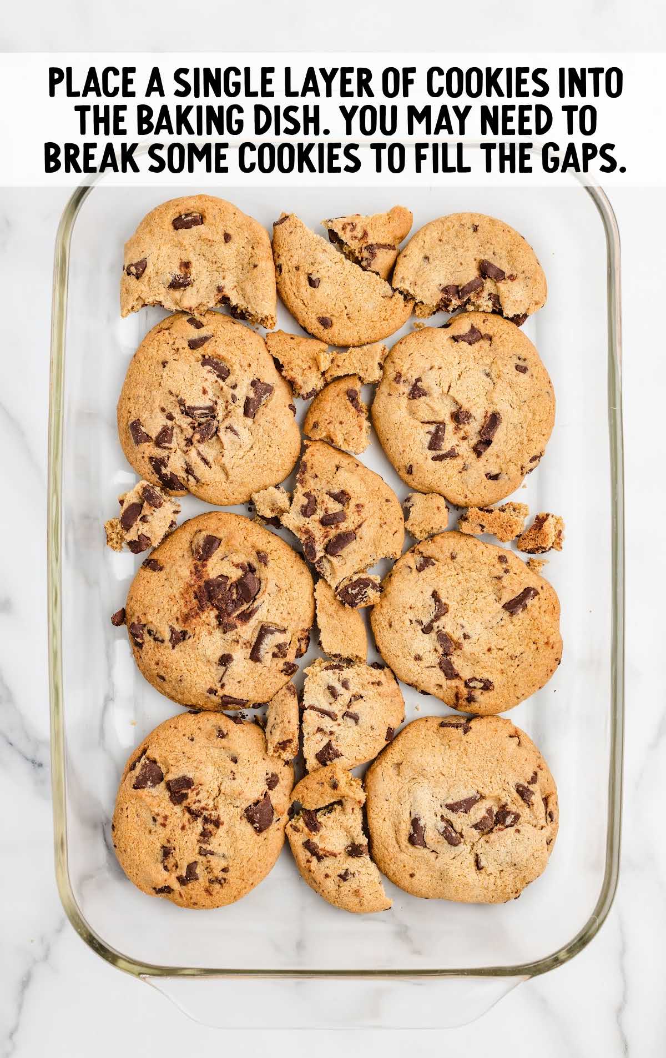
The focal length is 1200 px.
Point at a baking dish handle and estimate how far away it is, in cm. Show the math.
Position in the image: (333, 1001)
Opposite edges: (143, 979), (526, 979)
Span in the image = 526 − 143 = 383 px
True span ≈ 16.4 cm
Depth = focal length × true span / span in the image = 1200 × 16.4 / 383 = 51.4 cm
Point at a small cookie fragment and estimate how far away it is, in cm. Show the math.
Position in the image: (200, 261)
Opposite edges: (125, 250), (274, 272)
Span in the image = √((274 − 125)² + (272 − 250)²) = 151 px
True span ≈ 6.3 cm
Depth = focal length × true span / span in the image = 1200 × 6.3 / 151 = 50.1 cm
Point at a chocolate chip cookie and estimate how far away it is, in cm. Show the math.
Position in the image: (219, 612)
Opposite edges: (185, 703), (255, 524)
Span in the image = √((255 − 185)² + (703 − 524)²) = 192 px
True span ≈ 8.0 cm
Depth = focal length × true span / span in the image = 1200 × 8.0 / 192 = 50.0 cm
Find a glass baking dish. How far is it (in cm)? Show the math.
Position in the image: (119, 705)
Opposite edges: (322, 1022), (359, 190)
Span in the image = √((359 − 322)² + (1022 − 190)²) = 833 px
True span ≈ 35.6 cm
Depth = focal length × true span / span in the image = 1200 × 35.6 / 833 = 51.3 cm
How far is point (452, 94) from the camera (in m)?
0.53
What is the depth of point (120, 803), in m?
0.50
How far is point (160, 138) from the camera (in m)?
0.52
